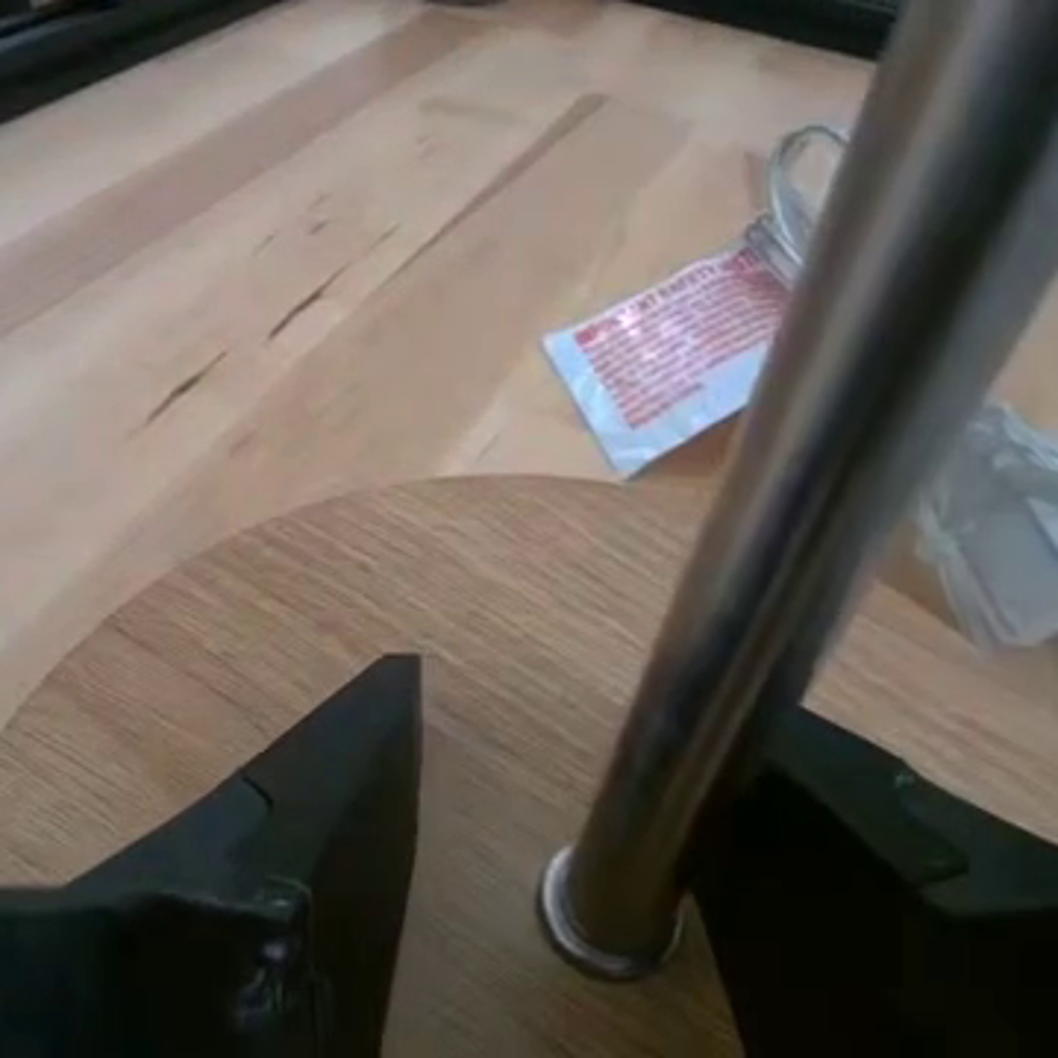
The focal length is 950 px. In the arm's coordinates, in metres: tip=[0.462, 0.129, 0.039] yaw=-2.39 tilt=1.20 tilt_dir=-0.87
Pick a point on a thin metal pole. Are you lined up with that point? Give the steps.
Thin metal pole: pixel (839, 442)
Where the gripper would land if it went straight down: (533, 756)
Offset right in the picture ~ 0.004 m
Offset up in the picture ~ -0.026 m (measured parallel to the ground, though from here the point appears above the landing spot)
Picture right, in the arm's axes = (cos(yaw), sin(yaw)) = (cos(-2.39), sin(-2.39)) = (-0.731, -0.683)
Picture up, in the arm's axes = (-sin(yaw), cos(yaw)) = (0.683, -0.731)
Move = offset right * picture right + offset up * picture up = 0.004 * (-0.731, -0.683) + (-0.026) * (0.683, -0.731) = (-0.021, 0.016) m
Target = tip + move = (0.462, 0.129) + (-0.021, 0.016) = (0.441, 0.145) m
Distance to move = sqrt((-0.021)**2 + 0.016**2) = 0.026 m
Lined up (within 0.02 m)? 0.026 >= 0.02, so no
